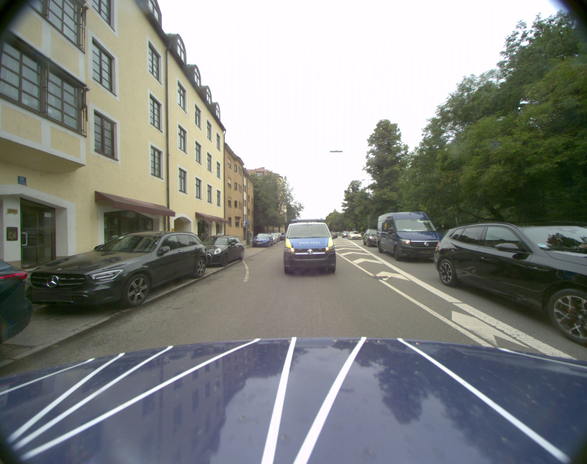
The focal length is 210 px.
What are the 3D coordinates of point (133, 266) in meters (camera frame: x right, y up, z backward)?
(-3.53, -0.71, -4.51)

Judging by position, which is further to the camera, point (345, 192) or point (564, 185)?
point (345, 192)

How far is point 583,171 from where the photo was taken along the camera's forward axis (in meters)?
9.61

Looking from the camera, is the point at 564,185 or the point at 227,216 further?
the point at 227,216

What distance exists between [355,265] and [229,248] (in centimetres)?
621

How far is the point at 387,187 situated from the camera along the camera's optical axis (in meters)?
34.9

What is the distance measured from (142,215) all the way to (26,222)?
465cm

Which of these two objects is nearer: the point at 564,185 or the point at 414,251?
the point at 414,251

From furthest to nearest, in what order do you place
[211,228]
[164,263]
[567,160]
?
1. [211,228]
2. [567,160]
3. [164,263]

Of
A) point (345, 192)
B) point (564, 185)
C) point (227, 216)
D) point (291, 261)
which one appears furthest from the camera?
point (345, 192)

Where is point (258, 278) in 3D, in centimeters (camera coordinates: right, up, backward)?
(-134, -161, -756)

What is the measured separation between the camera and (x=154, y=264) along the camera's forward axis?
517 centimetres

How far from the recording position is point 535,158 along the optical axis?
8.79m

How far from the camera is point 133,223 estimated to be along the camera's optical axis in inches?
487

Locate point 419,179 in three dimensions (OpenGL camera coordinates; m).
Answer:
(12.87, 5.62, -21.20)

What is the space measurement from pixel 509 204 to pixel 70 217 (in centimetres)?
3216

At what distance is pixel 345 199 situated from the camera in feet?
195

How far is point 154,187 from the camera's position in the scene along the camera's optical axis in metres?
13.0

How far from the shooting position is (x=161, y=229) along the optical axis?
542 inches

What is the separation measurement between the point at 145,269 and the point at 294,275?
471 centimetres

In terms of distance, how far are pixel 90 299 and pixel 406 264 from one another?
10715 millimetres

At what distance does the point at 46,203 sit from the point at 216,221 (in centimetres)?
1413

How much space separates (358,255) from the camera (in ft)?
43.2
